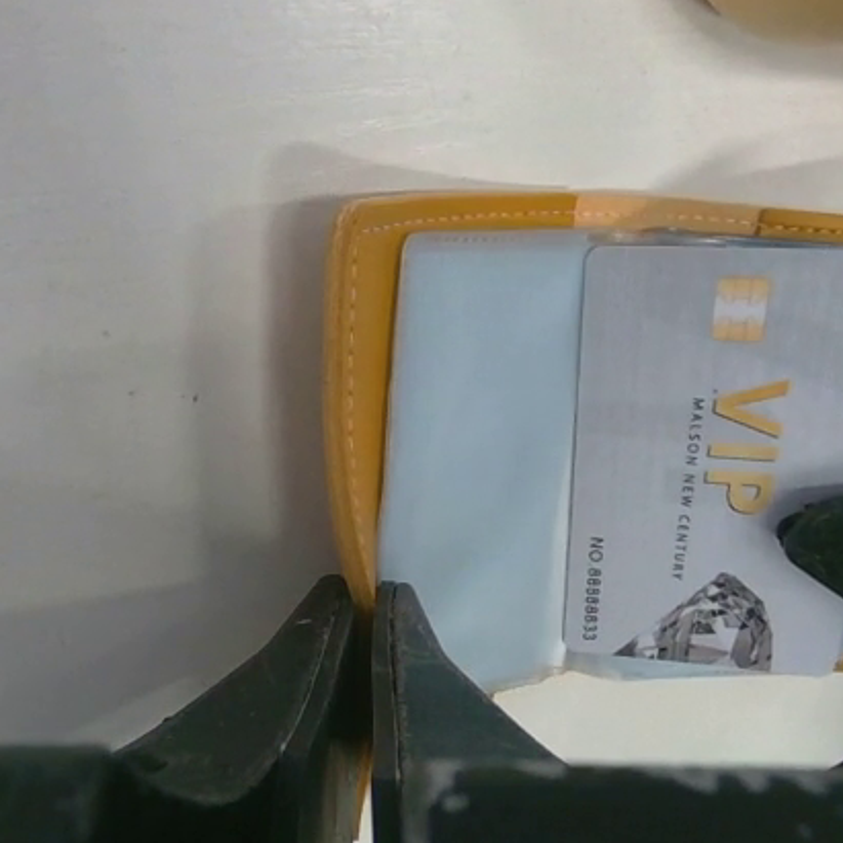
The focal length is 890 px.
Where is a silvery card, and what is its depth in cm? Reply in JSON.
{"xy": [743, 349], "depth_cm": 15.3}
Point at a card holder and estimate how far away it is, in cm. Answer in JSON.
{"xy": [380, 220], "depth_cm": 12.7}
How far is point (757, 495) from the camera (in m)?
0.163
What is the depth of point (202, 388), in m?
0.128
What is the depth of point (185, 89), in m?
0.111
